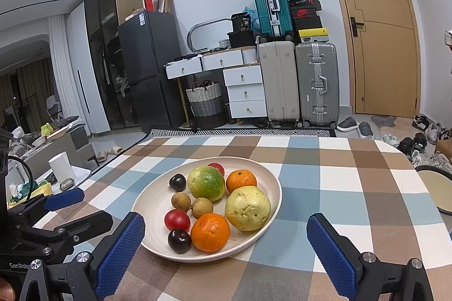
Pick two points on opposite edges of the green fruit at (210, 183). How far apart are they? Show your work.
Real span ≈ 5.0 cm
Edge pixels: (187, 179), (224, 186)
Apparent span = √((224 - 187)² + (186 - 179)²) = 38 px
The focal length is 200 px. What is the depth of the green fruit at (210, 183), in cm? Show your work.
Depth = focal length · real span / apparent span = 200 · 5.0 / 38 = 26.3 cm
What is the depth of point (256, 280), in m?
0.158
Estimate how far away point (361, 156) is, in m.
0.302
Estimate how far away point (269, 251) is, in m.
0.185
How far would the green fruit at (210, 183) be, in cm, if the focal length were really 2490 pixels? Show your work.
Depth = focal length · real span / apparent span = 2490 · 5.0 / 38 = 327.6 cm
